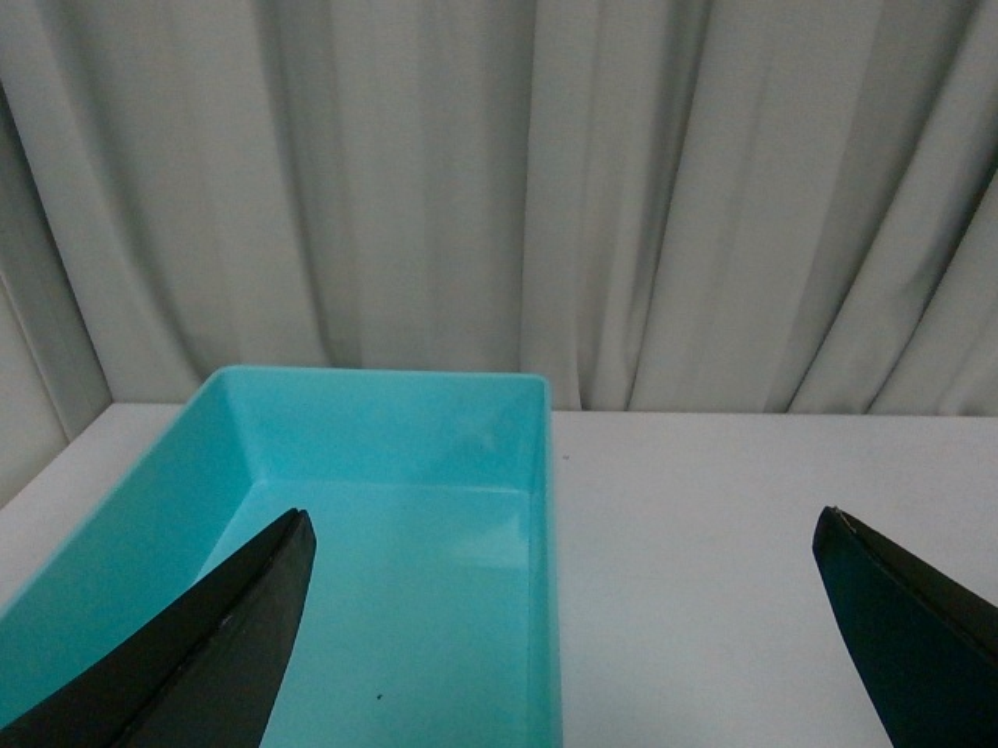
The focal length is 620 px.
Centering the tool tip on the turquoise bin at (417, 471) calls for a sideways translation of 7.2 centimeters left.
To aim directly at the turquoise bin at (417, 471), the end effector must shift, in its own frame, down.
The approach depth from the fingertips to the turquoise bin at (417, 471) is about 31.3 centimeters.
